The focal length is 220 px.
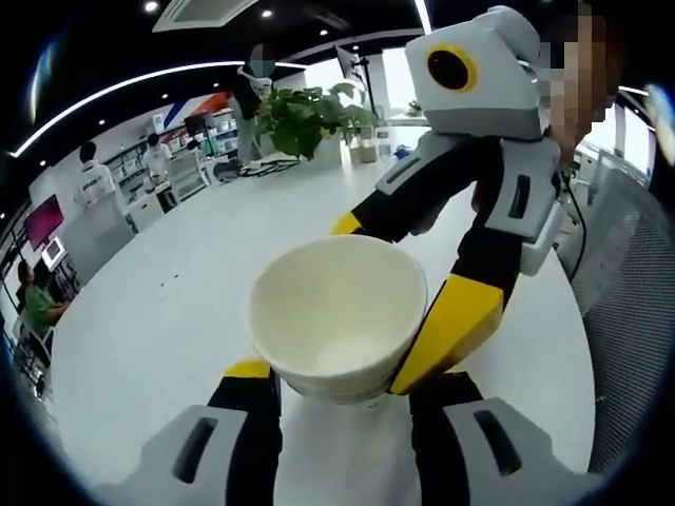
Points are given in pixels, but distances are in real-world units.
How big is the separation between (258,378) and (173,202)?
304.9 cm

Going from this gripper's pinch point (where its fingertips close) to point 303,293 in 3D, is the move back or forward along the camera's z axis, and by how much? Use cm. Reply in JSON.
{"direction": "back", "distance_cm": 2.2}

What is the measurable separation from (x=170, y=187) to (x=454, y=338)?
305.8 centimetres

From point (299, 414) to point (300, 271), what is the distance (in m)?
0.123

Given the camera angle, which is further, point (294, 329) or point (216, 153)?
point (216, 153)

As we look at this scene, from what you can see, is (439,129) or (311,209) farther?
(311,209)

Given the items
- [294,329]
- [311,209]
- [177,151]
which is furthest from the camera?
[177,151]

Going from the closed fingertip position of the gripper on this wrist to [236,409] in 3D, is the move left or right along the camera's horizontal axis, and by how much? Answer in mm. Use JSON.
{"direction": "left", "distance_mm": 34}

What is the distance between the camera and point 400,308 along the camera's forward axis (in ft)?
0.286

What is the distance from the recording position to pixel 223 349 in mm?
194

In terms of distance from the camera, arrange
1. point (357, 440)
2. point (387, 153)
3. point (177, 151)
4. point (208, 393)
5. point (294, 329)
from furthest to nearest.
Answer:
point (177, 151)
point (387, 153)
point (208, 393)
point (357, 440)
point (294, 329)

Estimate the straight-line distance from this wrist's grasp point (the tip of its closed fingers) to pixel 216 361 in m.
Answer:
0.153

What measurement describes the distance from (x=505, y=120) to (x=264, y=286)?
14.1 cm

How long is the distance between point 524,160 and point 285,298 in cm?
13.1

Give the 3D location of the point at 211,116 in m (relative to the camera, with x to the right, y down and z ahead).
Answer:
(-2.362, -2.437, 2.943)

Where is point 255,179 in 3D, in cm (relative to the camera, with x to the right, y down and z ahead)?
(-32.2, -26.7, 75.2)

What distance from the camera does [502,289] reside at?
0.200 feet

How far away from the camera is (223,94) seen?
4.249 m

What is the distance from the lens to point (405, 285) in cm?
9.0

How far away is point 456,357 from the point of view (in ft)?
0.224

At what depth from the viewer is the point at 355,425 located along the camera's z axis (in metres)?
0.127

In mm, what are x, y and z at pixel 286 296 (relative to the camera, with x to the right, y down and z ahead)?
(-25, 20, 97)

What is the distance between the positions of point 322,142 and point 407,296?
0.674m

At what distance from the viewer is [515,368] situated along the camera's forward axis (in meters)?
0.128

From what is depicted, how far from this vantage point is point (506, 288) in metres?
0.061

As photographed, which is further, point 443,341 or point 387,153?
point 387,153

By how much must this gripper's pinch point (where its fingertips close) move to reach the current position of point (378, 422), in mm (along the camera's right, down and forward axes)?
(28, 74, 2)
